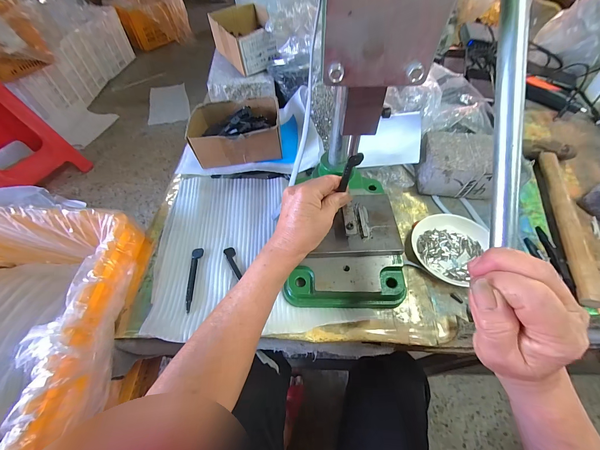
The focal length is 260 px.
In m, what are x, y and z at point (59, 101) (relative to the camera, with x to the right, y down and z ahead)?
(-1.150, -0.591, 1.235)

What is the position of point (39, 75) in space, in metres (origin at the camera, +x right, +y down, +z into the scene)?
(-1.128, -0.647, 1.116)

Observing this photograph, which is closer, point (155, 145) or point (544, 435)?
point (544, 435)

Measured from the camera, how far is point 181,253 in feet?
1.291

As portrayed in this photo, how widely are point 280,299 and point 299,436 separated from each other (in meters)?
0.546

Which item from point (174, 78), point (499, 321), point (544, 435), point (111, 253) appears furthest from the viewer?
point (174, 78)

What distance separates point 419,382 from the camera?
0.421m

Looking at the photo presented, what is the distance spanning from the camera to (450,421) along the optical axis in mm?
692

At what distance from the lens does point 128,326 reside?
0.337 m

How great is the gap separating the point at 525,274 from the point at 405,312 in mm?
201

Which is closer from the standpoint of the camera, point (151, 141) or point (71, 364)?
point (71, 364)

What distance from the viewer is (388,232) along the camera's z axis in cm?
35.2

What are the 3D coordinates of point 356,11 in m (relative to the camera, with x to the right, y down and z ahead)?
(0.034, -0.130, 0.157)

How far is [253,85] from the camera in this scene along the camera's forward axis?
0.529m

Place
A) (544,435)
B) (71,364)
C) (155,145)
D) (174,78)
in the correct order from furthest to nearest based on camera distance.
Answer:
(174,78)
(155,145)
(71,364)
(544,435)

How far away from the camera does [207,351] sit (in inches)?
9.14

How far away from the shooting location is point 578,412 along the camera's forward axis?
7.49 inches

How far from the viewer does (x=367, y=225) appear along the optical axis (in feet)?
1.174

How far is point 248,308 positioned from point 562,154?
61.2cm

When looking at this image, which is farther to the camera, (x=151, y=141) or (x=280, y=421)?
(x=151, y=141)

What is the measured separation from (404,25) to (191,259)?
367 millimetres

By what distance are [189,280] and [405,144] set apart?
41.2cm

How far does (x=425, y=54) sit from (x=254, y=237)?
315 mm
